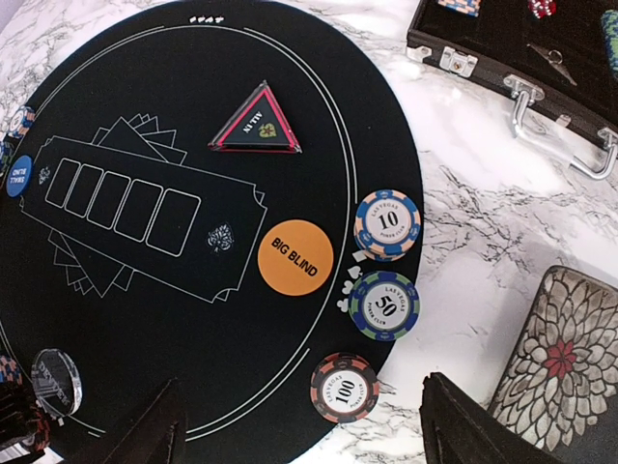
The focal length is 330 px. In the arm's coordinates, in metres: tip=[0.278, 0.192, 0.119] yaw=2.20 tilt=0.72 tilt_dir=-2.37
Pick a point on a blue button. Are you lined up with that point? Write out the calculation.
Blue button: at (20, 173)
Where the gripper would land if lowered vertically: (323, 357)
Offset right in the picture ≈ -0.320 m
Offset up in the picture ≈ 0.156 m
Picture right, in the arm's axes = (cos(yaw), sin(yaw)) = (cos(2.20), sin(2.20)) = (-0.589, 0.808)
Picture up, in the arm's axes = (-sin(yaw), cos(yaw)) = (-0.808, -0.589)
Move = offset right * picture right + offset up * picture up = -0.320 * (-0.589, 0.808) + 0.156 * (-0.808, -0.589) = (0.062, -0.350) m
New position = tip + move = (0.278, 0.192) + (0.062, -0.350) = (0.340, -0.158) m
Length of the move = sqrt(0.062^2 + (-0.350)^2) = 0.355 m
Lined up (within 0.02 m)? 0.355 >= 0.02, so no
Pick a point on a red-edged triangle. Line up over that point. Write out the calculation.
Red-edged triangle: at (258, 128)
Where the gripper would land if lowered vertically: (323, 357)
Offset right in the picture ≈ -0.044 m
Offset up in the picture ≈ 0.159 m
Picture right, in the arm's axes = (cos(yaw), sin(yaw)) = (cos(2.20), sin(2.20)) = (-0.589, 0.808)
Picture up, in the arm's axes = (-sin(yaw), cos(yaw)) = (-0.808, -0.589)
Move = offset right * picture right + offset up * picture up = -0.044 * (-0.589, 0.808) + 0.159 * (-0.808, -0.589) = (-0.103, -0.129) m
New position = tip + move = (0.278, 0.192) + (-0.103, -0.129) = (0.175, 0.063) m
Length of the move = sqrt((-0.103)^2 + (-0.129)^2) = 0.165 m
Lined up to begin with (within 0.02 m)? 0.165 >= 0.02, so no
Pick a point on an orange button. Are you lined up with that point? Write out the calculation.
Orange button: at (294, 255)
Where the gripper would land if lowered vertically: (323, 357)
Offset right in the picture ≈ -0.017 m
Offset up in the picture ≈ 0.065 m
Picture right, in the arm's axes = (cos(yaw), sin(yaw)) = (cos(2.20), sin(2.20)) = (-0.589, 0.808)
Picture up, in the arm's axes = (-sin(yaw), cos(yaw)) = (-0.808, -0.589)
Move = offset right * picture right + offset up * picture up = -0.017 * (-0.589, 0.808) + 0.065 * (-0.808, -0.589) = (-0.043, -0.052) m
New position = tip + move = (0.278, 0.192) + (-0.043, -0.052) = (0.235, 0.140) m
Length of the move = sqrt((-0.043)^2 + (-0.052)^2) = 0.067 m
Lined up (within 0.02 m)? 0.067 >= 0.02, so no
